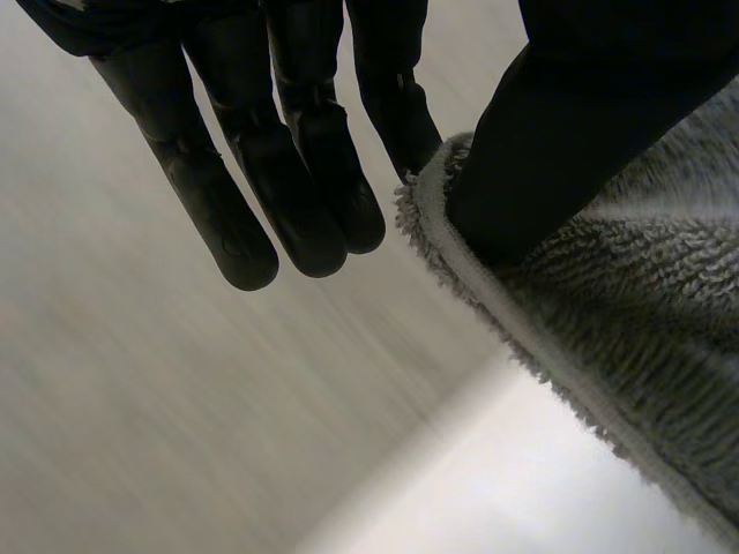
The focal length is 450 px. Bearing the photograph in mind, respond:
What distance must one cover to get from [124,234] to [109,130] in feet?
0.427

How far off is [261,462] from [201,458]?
2.70 inches

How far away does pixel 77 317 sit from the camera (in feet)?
1.677

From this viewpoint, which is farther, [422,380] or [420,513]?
[422,380]

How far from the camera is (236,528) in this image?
52.3cm

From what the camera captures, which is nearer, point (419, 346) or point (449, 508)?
point (449, 508)

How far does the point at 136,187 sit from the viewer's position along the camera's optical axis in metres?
0.543

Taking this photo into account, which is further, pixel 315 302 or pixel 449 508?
pixel 315 302

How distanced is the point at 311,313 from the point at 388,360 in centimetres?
11.7

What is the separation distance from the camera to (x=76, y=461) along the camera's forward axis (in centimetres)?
49.4

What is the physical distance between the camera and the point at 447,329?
0.612 metres

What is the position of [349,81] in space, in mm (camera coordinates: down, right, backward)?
(-276, -29, -623)

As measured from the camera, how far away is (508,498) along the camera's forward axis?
0.422 metres

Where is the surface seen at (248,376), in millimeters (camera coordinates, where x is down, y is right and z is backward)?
(116, -147, -546)

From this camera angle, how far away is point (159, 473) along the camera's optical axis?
20.13 inches

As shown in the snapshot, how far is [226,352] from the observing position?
0.544m

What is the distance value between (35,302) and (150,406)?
0.173 m

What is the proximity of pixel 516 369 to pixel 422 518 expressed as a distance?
0.806ft

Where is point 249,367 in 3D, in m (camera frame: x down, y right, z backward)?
(0.105, -0.146, -0.548)

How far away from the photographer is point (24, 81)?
0.530 m

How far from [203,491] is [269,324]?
205 mm
